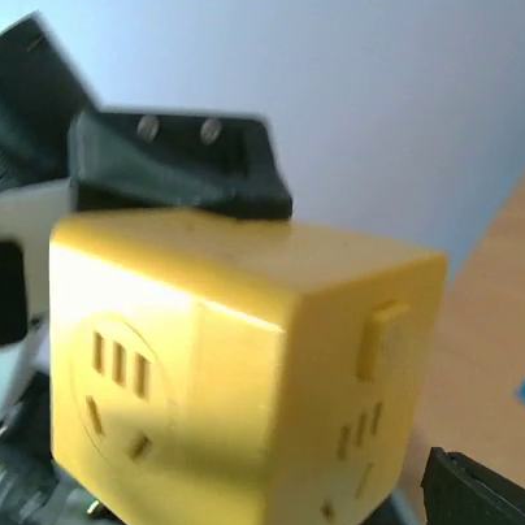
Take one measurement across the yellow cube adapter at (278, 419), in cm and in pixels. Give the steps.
Real size ≈ 7.8 cm
Endpoints: (52, 382), (407, 441)
Apparent size = √((407 − 52)² + (441 − 382)²) = 360 px
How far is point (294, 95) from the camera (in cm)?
67.3
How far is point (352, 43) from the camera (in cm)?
65.6
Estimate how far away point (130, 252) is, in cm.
8.7
